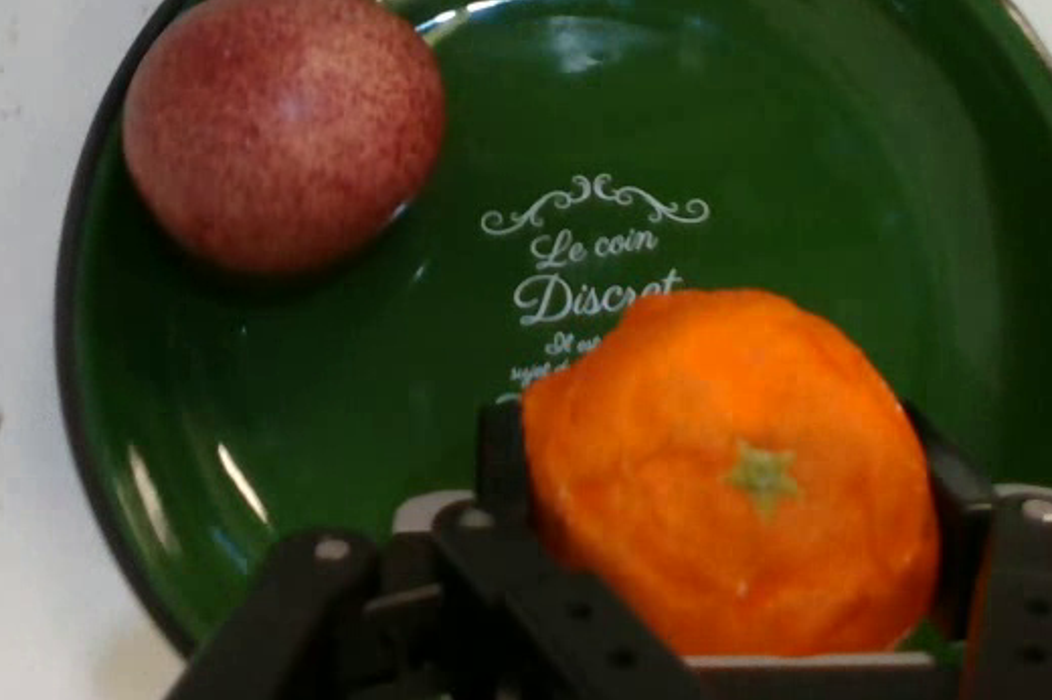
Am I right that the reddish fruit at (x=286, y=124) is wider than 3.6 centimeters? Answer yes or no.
yes
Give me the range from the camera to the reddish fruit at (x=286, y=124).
23.5 centimeters
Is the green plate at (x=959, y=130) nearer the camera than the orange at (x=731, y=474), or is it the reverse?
the orange
